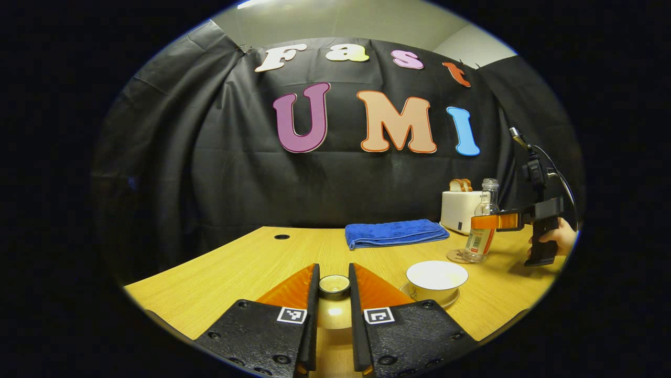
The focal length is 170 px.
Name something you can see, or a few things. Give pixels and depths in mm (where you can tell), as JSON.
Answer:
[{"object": "round coaster", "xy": [455, 256], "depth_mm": 284}, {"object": "white teacup", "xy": [436, 274], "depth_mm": 159}, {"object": "bottle", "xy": [480, 231]}, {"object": "teacup lid", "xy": [335, 313]}]

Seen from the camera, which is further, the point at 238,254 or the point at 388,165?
the point at 388,165

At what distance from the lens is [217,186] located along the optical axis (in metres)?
0.540

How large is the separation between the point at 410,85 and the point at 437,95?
14.6cm

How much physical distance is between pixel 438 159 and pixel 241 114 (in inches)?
35.06

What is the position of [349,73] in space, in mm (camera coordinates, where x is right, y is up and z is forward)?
(72, 628, 604)

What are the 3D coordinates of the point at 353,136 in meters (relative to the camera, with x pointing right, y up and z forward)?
(0.075, 0.244, 0.624)

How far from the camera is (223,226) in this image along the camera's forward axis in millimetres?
550

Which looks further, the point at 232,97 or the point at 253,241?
the point at 232,97

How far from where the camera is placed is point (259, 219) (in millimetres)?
660

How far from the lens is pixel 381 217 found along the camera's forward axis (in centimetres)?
64.8

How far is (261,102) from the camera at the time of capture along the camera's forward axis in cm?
61.9

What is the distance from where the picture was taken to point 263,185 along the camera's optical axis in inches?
25.58

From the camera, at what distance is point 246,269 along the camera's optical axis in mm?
271

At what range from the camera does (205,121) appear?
476mm

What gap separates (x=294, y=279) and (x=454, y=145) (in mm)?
813

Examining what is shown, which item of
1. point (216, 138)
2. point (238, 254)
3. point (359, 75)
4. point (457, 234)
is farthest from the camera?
point (359, 75)

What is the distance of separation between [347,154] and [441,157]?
0.413 m
